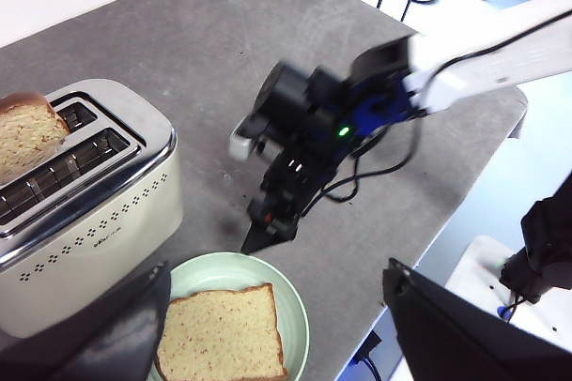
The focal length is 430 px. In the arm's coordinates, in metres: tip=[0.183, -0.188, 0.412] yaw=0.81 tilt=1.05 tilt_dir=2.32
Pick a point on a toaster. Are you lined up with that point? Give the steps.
Toaster: pixel (61, 232)
Where the gripper would land, going straight down: below the picture
Gap right in the picture ~ -0.170 m
Gap up in the picture ~ 0.148 m
Picture right, in the arm's axes = (cos(yaw), sin(yaw)) = (cos(0.81), sin(0.81)) = (0.689, 0.724)
Picture up, in the arm's axes = (-sin(yaw), cos(yaw)) = (-0.724, 0.689)
Move = gap right * picture right + gap up * picture up = -0.170 * (0.689, 0.724) + 0.148 * (-0.724, 0.689) = (-0.224, -0.021) m
Target = tip + move = (0.183, -0.188) + (-0.224, -0.021) = (-0.041, -0.209) m
Distance to move = sqrt((-0.224)**2 + (-0.021)**2) = 0.225 m
Lined up (within 0.02 m)? 0.225 >= 0.02, so no
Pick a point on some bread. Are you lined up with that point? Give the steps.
Bread: pixel (220, 342)
Where the gripper would land, going straight down: below the picture
Gap right in the picture ~ -0.028 m
Gap up in the picture ~ 0.112 m
Picture right, in the arm's axes = (cos(yaw), sin(yaw)) = (cos(0.81), sin(0.81)) = (0.689, 0.724)
Picture up, in the arm's axes = (-sin(yaw), cos(yaw)) = (-0.724, 0.689)
Move = gap right * picture right + gap up * picture up = -0.028 * (0.689, 0.724) + 0.112 * (-0.724, 0.689) = (-0.100, 0.057) m
Target = tip + move = (0.183, -0.188) + (-0.100, 0.057) = (0.083, -0.131) m
Distance to move = sqrt((-0.100)**2 + 0.057**2) = 0.115 m
Lined up (within 0.02 m)? 0.115 >= 0.02, so no
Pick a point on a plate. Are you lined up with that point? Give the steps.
Plate: pixel (224, 269)
Where the gripper would land, going straight down: below the picture
Gap right in the picture ~ -0.030 m
Gap up in the picture ~ 0.207 m
Picture right, in the arm's axes = (cos(yaw), sin(yaw)) = (cos(0.81), sin(0.81)) = (0.689, 0.724)
Picture up, in the arm's axes = (-sin(yaw), cos(yaw)) = (-0.724, 0.689)
Move = gap right * picture right + gap up * picture up = -0.030 * (0.689, 0.724) + 0.207 * (-0.724, 0.689) = (-0.171, 0.121) m
Target = tip + move = (0.183, -0.188) + (-0.171, 0.121) = (0.012, -0.067) m
Distance to move = sqrt((-0.171)**2 + 0.121**2) = 0.209 m
Lined up (within 0.02 m)? 0.209 >= 0.02, so no
